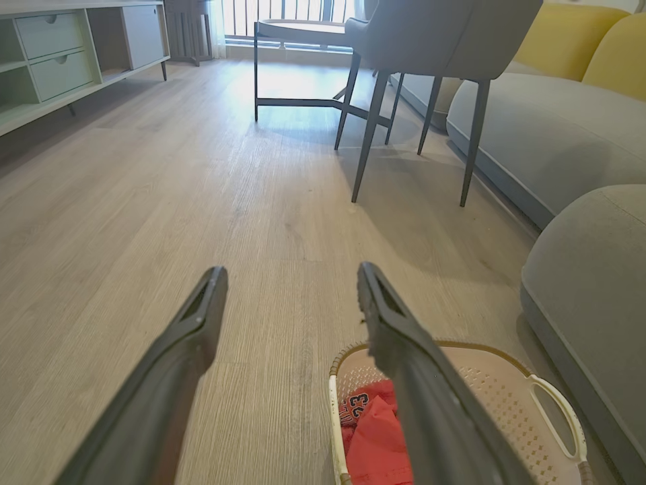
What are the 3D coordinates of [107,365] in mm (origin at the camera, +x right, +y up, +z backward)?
(-412, -235, -595)

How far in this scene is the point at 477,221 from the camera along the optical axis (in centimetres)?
112.2

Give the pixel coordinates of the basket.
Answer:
[498, 395]

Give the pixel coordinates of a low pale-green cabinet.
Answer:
[6, 74]

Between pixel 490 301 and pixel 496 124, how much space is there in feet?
2.74

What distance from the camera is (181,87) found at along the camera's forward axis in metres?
2.19

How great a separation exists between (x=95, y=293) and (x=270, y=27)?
4.205 feet

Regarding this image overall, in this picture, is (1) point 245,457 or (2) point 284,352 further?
(2) point 284,352

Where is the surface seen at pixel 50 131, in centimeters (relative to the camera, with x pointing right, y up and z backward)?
(-132.9, 53.9, -144.7)

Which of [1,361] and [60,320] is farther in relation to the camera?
[60,320]

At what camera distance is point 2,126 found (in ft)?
3.44

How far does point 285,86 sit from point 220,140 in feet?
3.92

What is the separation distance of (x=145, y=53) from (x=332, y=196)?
5.702 ft

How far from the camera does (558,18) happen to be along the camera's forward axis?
1852mm

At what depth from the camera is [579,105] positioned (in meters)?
1.08

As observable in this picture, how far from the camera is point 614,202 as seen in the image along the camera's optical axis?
55.5 centimetres

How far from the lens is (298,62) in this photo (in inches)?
127.67

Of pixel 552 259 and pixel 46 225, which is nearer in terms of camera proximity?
pixel 552 259

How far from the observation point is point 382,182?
4.214 feet
